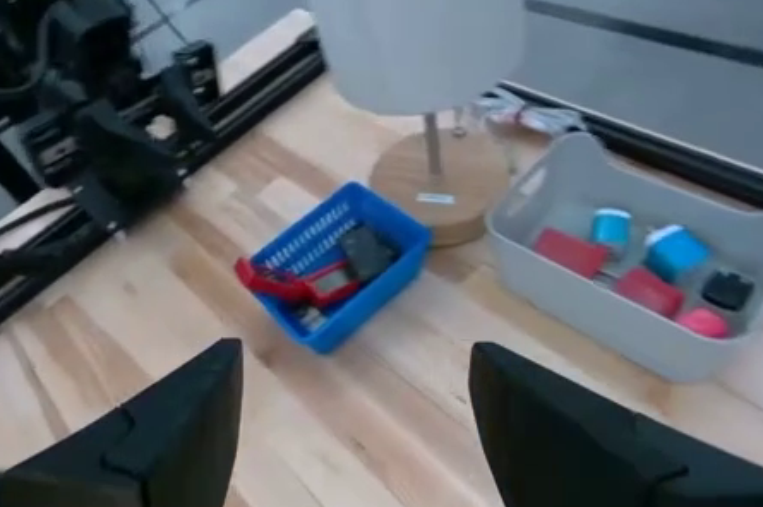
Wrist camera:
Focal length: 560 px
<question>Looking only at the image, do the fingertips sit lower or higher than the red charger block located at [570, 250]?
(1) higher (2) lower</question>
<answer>2</answer>
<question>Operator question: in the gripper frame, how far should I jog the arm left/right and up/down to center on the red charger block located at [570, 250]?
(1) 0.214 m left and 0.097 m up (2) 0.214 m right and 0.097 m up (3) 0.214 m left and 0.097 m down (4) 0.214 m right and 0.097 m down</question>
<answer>4</answer>
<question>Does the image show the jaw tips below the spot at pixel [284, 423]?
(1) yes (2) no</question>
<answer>2</answer>
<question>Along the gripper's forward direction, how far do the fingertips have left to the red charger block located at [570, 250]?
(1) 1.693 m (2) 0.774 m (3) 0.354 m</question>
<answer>3</answer>
